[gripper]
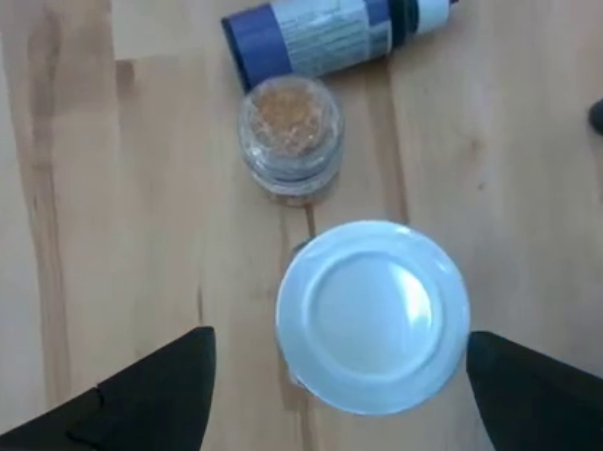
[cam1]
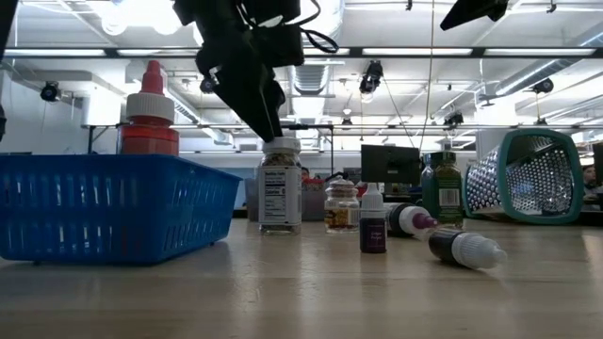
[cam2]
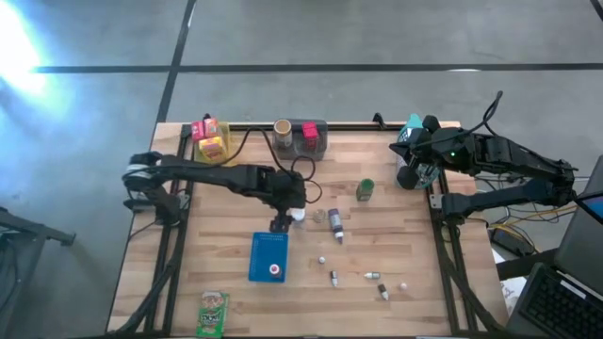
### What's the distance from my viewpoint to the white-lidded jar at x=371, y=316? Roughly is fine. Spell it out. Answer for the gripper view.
Eleven centimetres.

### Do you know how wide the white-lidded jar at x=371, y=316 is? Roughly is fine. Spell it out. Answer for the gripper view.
Four centimetres.

